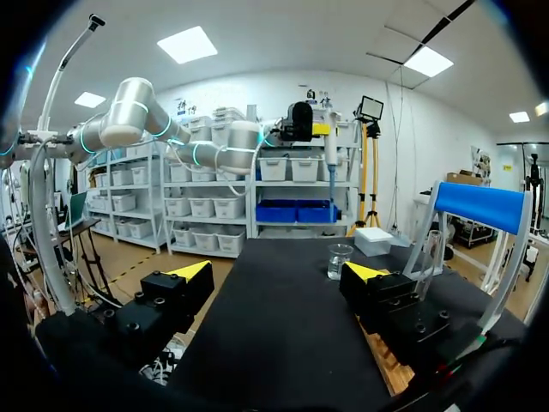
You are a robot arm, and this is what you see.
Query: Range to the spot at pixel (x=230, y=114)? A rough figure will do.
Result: 6 feet
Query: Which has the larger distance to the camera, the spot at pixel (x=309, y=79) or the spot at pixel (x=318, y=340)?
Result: the spot at pixel (x=309, y=79)
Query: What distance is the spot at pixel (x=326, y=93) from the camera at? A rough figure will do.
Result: 7 feet
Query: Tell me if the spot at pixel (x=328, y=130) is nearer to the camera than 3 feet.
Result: yes
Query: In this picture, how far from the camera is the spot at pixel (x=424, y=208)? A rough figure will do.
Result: 7 feet
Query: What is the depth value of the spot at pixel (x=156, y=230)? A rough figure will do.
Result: 7 feet
